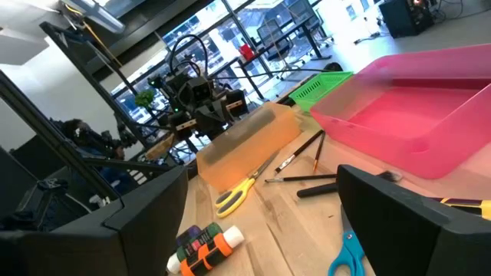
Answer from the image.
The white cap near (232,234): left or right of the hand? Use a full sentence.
From the hand's current position, the white cap near (232,234) is to the left.
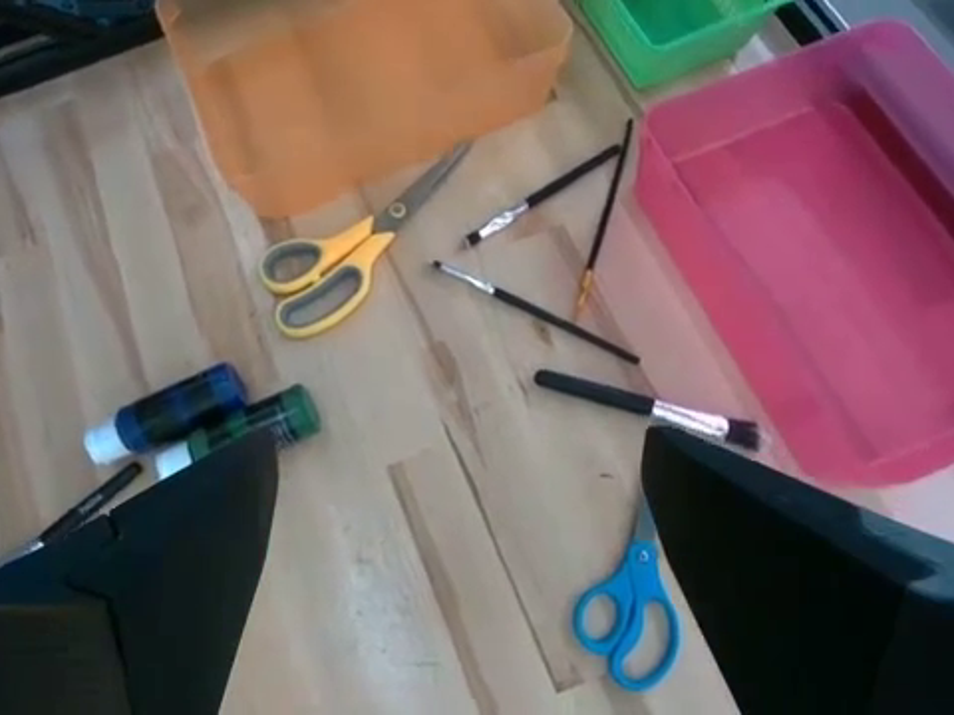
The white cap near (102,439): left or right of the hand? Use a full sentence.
From the hand's current position, the white cap near (102,439) is to the left.
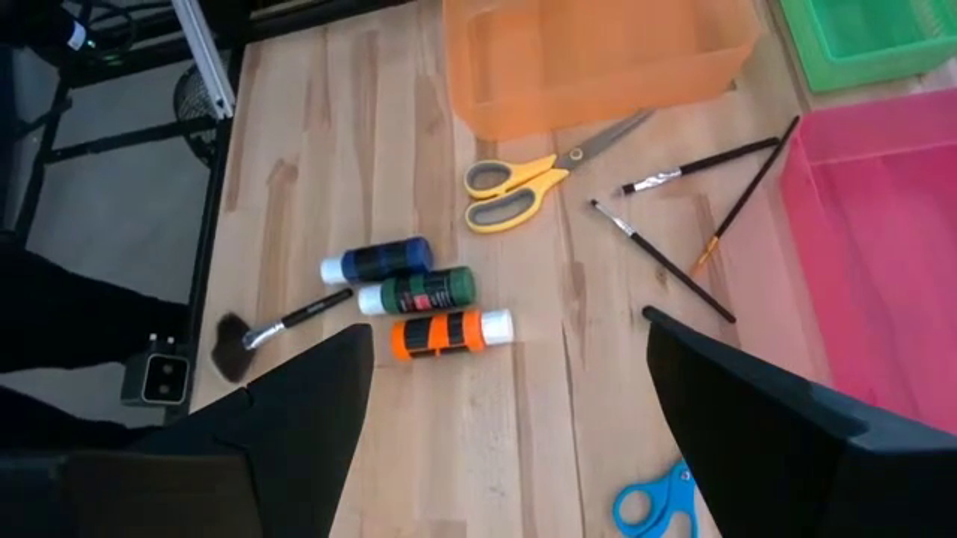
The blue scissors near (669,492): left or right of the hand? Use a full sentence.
From the hand's current position, the blue scissors near (669,492) is to the right.
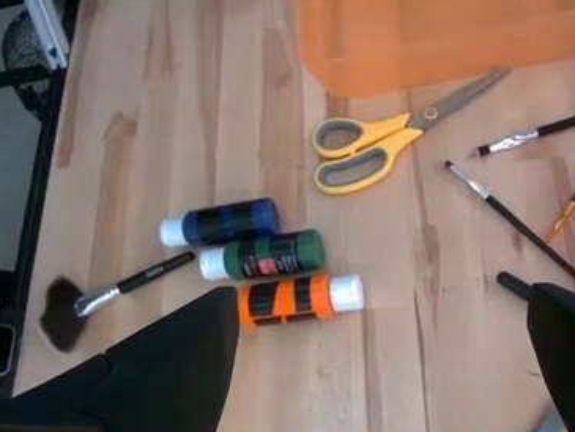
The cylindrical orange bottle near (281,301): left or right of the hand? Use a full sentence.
From the hand's current position, the cylindrical orange bottle near (281,301) is to the left.
